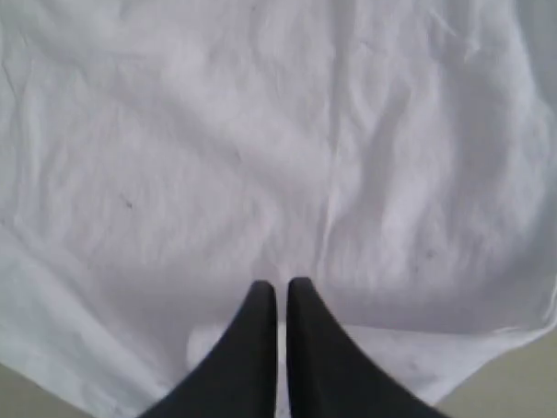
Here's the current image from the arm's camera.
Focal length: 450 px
### Find the depth of pixel (141, 18). I need it in m.
The camera is 0.294 m from pixel (141, 18).

### Looking at this photo, is pixel (452, 52) or pixel (8, 193) farther from where the picture was taken?
That would be pixel (8, 193).

### In the actual world, pixel (40, 74) is how far from pixel (8, 193)? I need it in m.
Best guess: 0.093 m.

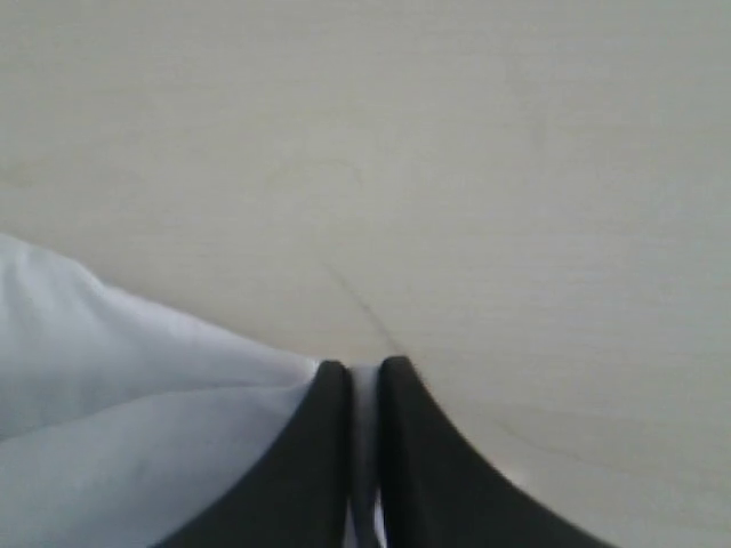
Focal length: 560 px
### Find the depth of pixel (299, 187). I need it in m.
The camera is 0.140 m from pixel (299, 187).

### In the actual world, pixel (91, 42) is how far from pixel (219, 241)? I need it in m.
Best guess: 0.059 m.

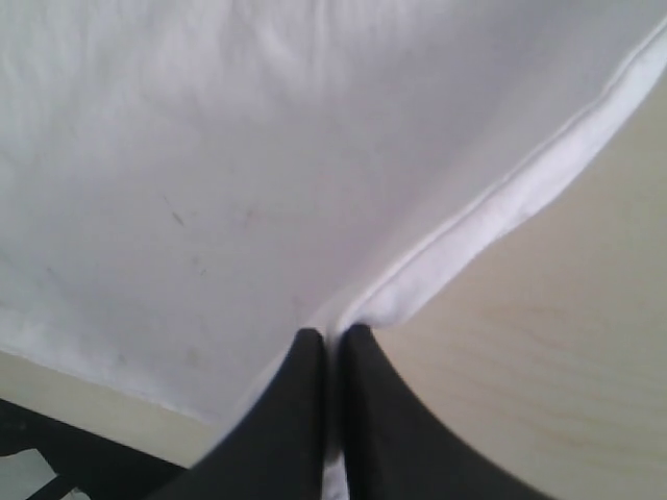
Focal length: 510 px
### Find the depth of pixel (598, 164). I need it in m.
The camera is 0.163 m from pixel (598, 164).

### In the actual world, pixel (89, 178) is how far from pixel (316, 420)? I need it in m.
Best guess: 0.205 m.

